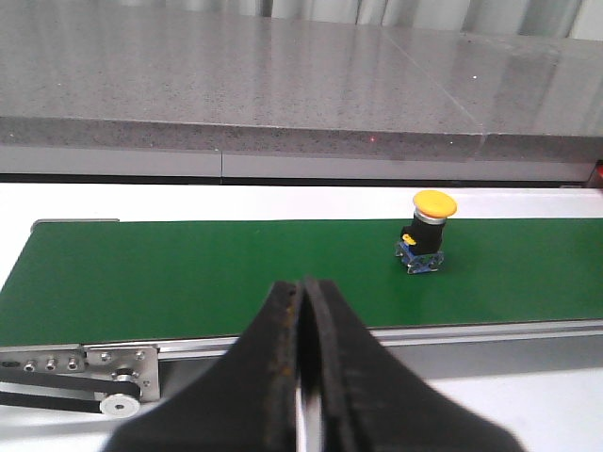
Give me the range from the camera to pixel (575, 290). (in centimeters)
approximately 42.4 centimeters
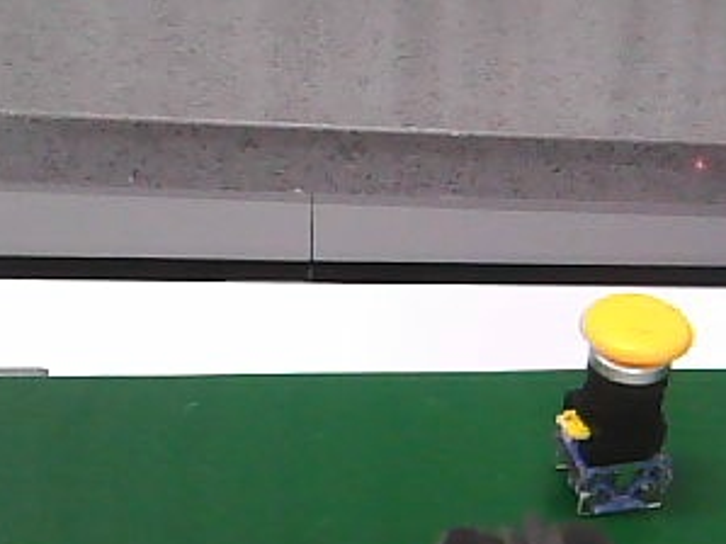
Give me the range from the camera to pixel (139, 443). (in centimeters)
approximately 44.5 centimeters
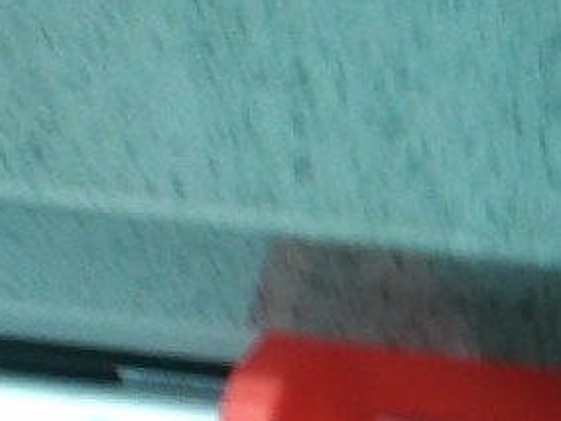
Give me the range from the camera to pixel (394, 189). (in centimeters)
approximately 20.1 centimeters
